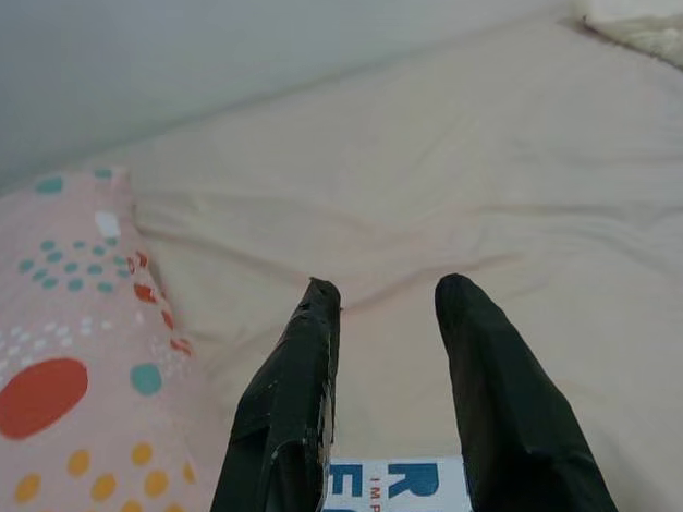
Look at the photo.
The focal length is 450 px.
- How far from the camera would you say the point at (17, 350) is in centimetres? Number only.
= 33.4
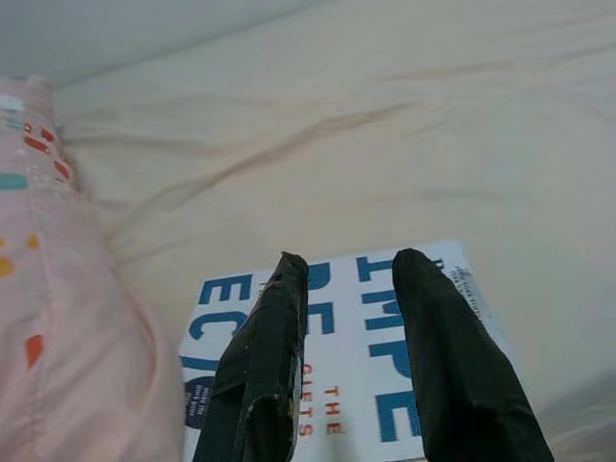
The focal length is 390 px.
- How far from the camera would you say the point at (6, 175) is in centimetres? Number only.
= 27.8
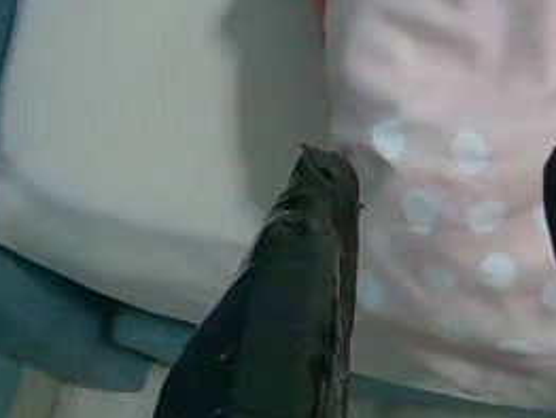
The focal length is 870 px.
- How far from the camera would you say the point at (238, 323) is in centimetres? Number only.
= 7.7
